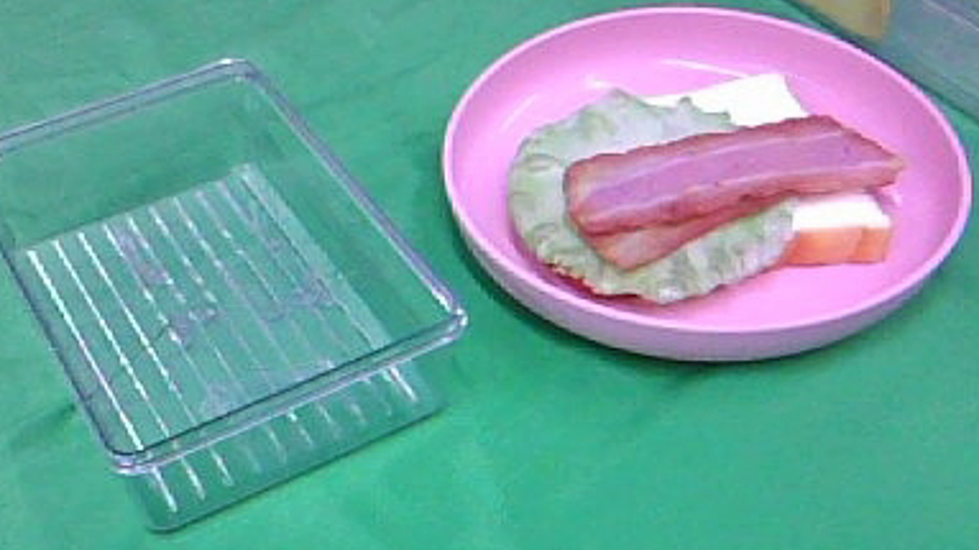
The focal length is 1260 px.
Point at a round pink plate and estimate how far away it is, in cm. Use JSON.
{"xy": [655, 49], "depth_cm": 58.6}
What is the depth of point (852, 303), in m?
0.49
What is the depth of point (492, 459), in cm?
45.7
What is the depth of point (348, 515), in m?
0.44
